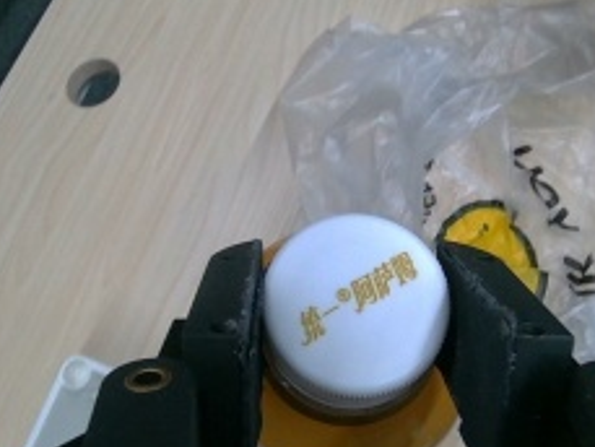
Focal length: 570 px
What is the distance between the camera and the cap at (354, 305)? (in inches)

I'd say 3.6in.

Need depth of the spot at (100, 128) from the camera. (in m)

Close to 0.475m.

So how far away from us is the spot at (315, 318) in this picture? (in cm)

The camera is 9.0cm from the spot at (315, 318).

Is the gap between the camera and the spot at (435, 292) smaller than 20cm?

yes

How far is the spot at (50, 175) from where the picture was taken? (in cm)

Approximately 46.6cm.

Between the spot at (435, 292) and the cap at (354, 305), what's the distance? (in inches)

roughly 0.5in

